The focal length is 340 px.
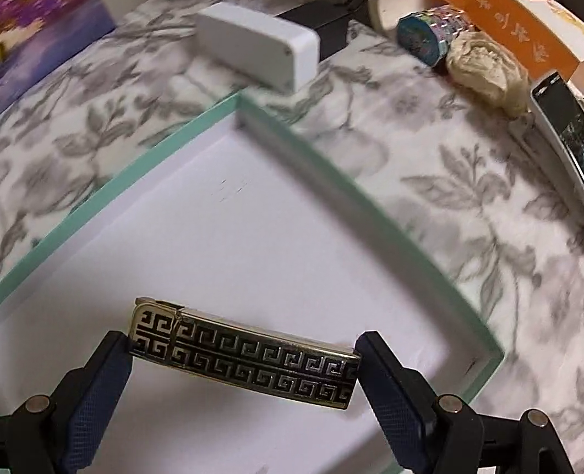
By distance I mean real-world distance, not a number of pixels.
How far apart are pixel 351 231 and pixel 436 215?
0.060 metres

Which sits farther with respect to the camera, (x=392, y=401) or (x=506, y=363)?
(x=506, y=363)

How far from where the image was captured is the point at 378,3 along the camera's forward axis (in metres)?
0.264

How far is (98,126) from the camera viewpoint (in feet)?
0.807

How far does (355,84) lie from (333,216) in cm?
12.3

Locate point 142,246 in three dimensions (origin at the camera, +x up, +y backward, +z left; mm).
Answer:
(-6, -201, 95)

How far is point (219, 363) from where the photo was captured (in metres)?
0.106

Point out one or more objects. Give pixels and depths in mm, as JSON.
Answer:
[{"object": "white box", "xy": [258, 39], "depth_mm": 218}]

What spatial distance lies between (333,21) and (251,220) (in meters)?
0.182

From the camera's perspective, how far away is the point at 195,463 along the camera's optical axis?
0.496 ft

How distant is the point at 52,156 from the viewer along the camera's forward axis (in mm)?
238

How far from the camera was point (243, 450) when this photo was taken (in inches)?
6.11

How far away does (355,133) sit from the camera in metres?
0.233

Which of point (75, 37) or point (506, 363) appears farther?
point (75, 37)

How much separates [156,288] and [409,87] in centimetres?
24.9

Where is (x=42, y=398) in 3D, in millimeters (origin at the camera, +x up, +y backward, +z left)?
(-42, -61, 62)

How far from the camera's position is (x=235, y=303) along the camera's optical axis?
0.187 m

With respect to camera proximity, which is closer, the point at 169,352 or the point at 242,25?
the point at 169,352
